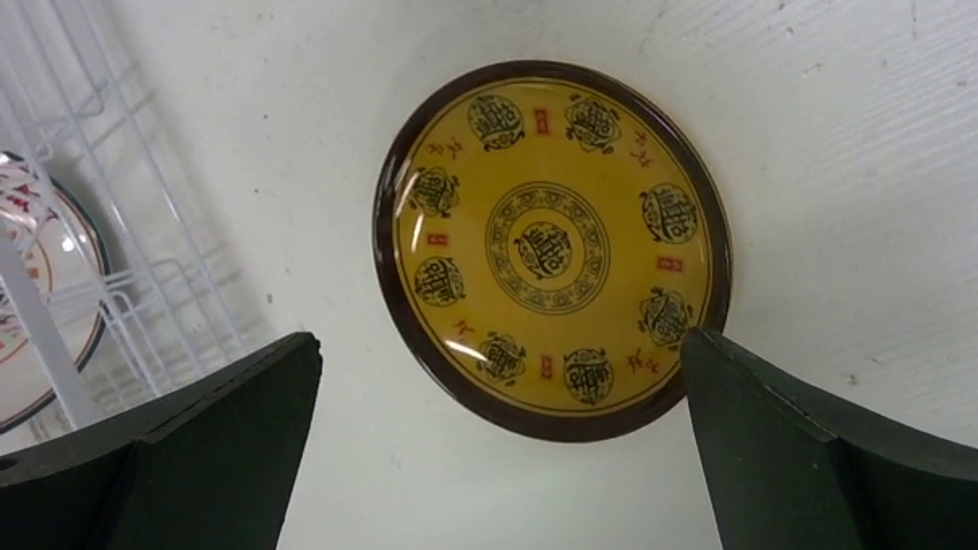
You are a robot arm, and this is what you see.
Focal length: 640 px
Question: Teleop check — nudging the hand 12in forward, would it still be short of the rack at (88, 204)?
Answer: no

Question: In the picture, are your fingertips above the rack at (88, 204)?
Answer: No.

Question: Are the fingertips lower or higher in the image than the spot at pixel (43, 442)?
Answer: In the image, the fingertips appear higher than the spot at pixel (43, 442).

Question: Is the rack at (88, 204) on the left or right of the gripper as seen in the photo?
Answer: Left, as far as I can tell.

